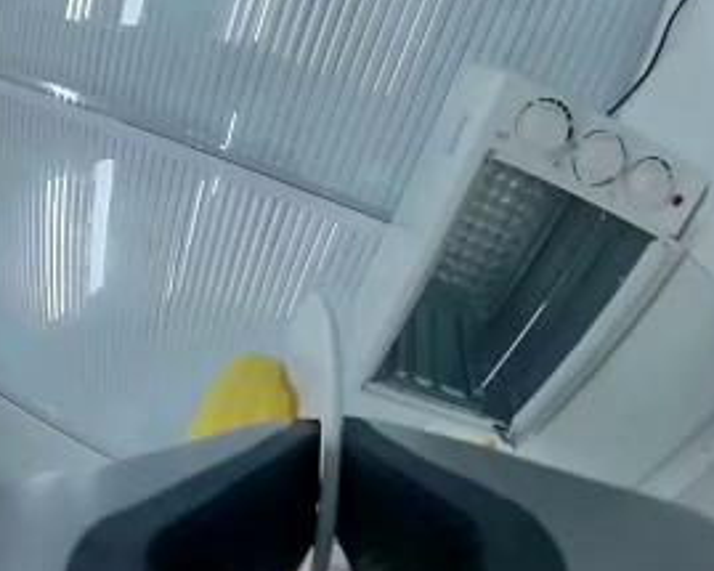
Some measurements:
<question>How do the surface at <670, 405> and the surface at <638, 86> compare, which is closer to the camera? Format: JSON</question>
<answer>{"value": "surface at <670, 405>"}</answer>
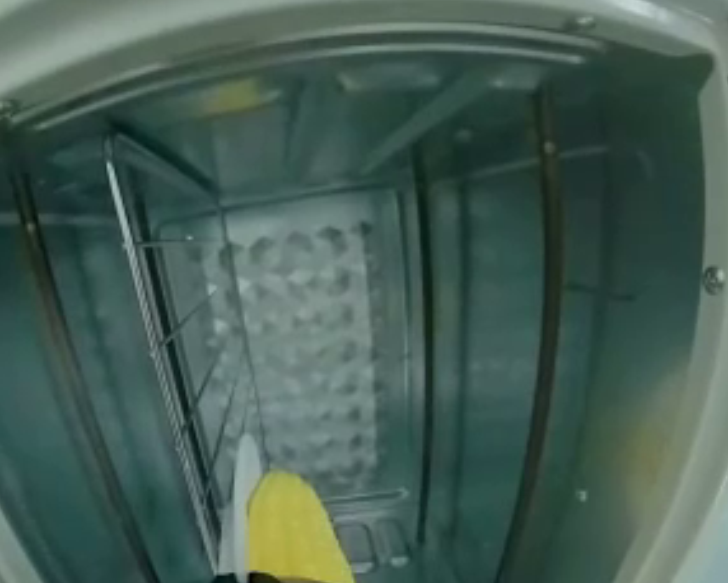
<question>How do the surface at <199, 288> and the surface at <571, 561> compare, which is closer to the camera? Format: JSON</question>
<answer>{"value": "surface at <571, 561>"}</answer>
